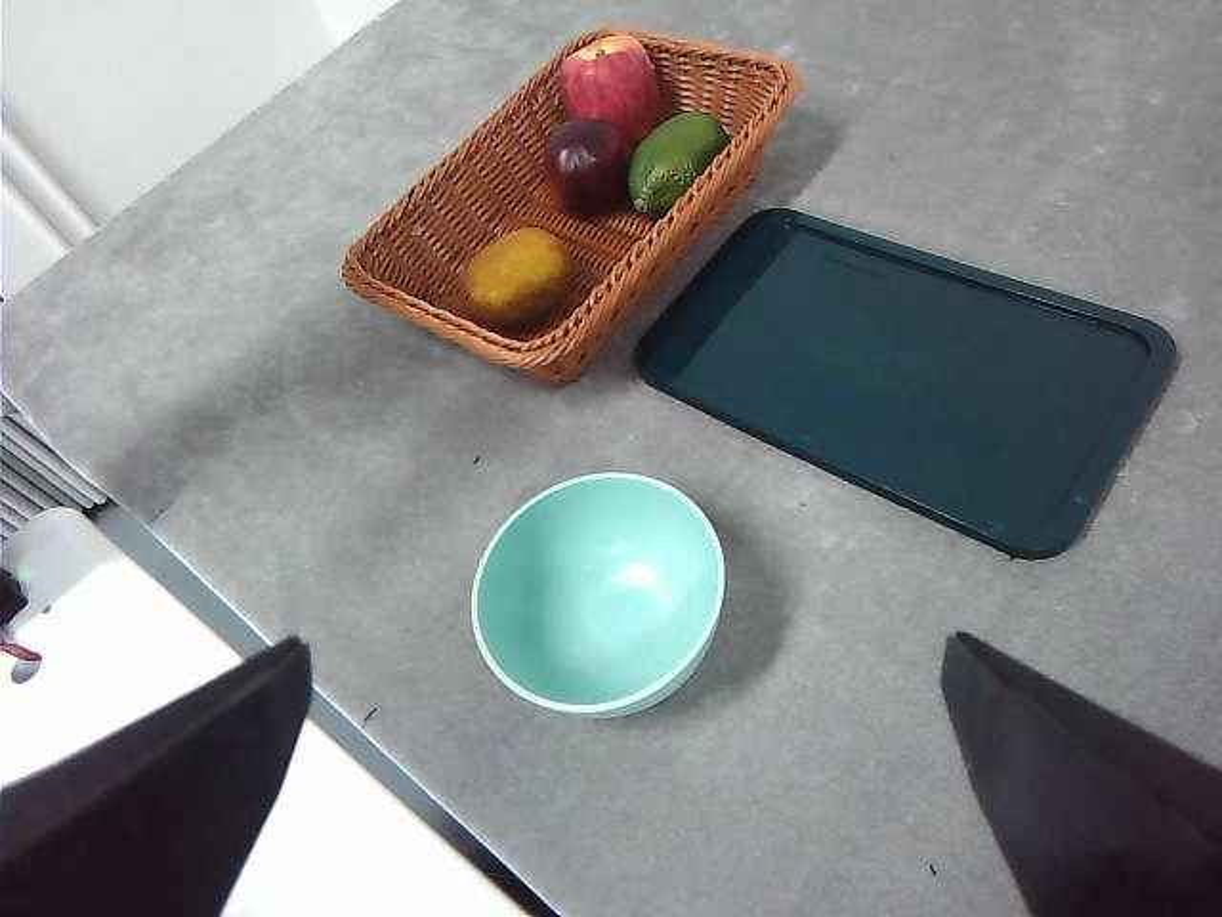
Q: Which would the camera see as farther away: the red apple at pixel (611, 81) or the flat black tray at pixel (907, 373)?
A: the red apple
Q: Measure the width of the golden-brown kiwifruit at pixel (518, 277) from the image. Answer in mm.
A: ~71 millimeters
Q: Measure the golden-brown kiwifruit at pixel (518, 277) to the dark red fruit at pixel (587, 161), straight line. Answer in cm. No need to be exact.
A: ~10 centimeters
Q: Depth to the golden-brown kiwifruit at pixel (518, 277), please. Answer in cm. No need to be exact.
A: ~53 centimeters
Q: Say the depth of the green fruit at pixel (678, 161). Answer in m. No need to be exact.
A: ~0.55 meters
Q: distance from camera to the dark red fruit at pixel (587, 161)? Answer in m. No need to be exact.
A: ~0.56 meters
